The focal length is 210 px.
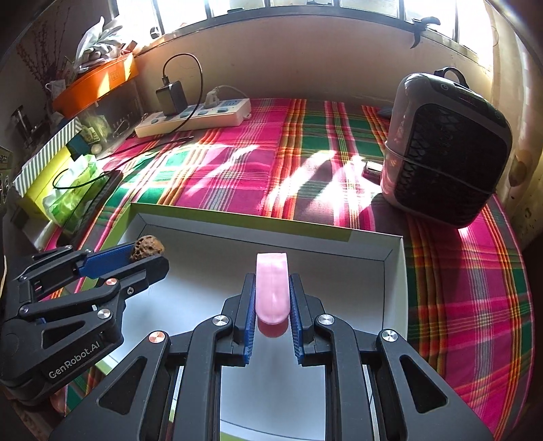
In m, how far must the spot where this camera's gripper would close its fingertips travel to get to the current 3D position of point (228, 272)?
0.045

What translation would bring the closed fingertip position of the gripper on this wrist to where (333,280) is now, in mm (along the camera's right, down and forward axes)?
(46, 2, 17)

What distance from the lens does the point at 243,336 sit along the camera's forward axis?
0.239 ft

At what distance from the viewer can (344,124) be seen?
294 mm

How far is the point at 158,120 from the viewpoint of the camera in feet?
1.131

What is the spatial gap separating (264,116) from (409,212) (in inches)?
11.10

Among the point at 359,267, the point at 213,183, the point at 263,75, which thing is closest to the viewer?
the point at 359,267

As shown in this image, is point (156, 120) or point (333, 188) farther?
point (156, 120)

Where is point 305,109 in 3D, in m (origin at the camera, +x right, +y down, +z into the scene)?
(0.065, -0.219, 0.338)

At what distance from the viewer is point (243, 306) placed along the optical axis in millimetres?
89

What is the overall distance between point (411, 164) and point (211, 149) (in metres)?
0.246

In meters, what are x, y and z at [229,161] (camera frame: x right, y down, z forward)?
(-0.050, -0.082, 0.249)

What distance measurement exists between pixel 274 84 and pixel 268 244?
0.396 metres

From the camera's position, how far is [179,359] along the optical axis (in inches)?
2.49

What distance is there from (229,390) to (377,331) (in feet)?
0.357

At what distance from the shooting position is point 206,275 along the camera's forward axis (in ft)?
0.524

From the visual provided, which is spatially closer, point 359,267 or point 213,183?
point 359,267

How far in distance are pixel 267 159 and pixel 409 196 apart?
0.165 metres

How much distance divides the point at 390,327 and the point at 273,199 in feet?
0.499

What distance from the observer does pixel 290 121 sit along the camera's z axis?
0.309m

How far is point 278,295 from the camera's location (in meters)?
0.103

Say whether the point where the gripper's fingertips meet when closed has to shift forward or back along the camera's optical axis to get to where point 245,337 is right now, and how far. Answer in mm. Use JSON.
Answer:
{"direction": "back", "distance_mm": 56}

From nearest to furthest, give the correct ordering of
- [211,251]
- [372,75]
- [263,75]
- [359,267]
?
[359,267], [211,251], [372,75], [263,75]

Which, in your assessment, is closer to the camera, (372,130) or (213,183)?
(213,183)

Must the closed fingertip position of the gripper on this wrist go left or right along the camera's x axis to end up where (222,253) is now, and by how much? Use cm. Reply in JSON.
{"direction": "left", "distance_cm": 4.0}

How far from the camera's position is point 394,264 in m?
0.125

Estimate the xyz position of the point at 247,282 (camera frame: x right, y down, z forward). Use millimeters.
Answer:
(-12, 29, 108)
